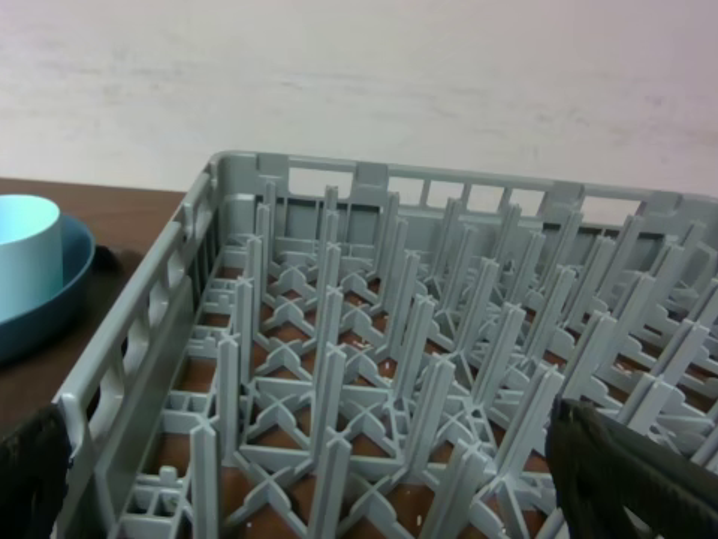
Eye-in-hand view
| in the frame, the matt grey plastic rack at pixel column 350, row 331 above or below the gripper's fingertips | above |
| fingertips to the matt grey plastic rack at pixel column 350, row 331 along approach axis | 10 inches |
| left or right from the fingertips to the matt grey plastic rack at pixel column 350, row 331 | right |
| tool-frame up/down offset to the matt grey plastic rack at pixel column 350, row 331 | down by 5 inches |
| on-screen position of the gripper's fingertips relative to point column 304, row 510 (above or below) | above |
